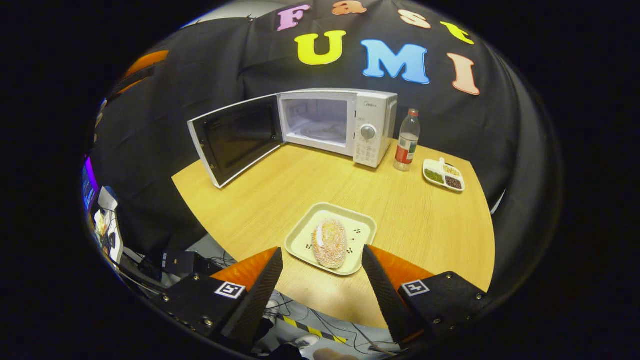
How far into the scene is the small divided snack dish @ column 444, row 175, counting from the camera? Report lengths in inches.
Roughly 16.0 in from the viewpoint.
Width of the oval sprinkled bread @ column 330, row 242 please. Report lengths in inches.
It's about 2.1 in across.
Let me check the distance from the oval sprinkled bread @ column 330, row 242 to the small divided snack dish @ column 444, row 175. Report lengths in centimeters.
About 44.2 cm, straight-line.
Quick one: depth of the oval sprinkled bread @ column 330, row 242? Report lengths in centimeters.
Roughly 23.3 cm from the viewpoint.
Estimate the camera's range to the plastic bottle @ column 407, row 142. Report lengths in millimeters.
Its depth is about 402 mm.
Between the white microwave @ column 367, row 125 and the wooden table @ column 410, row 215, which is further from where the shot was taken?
It's the white microwave.
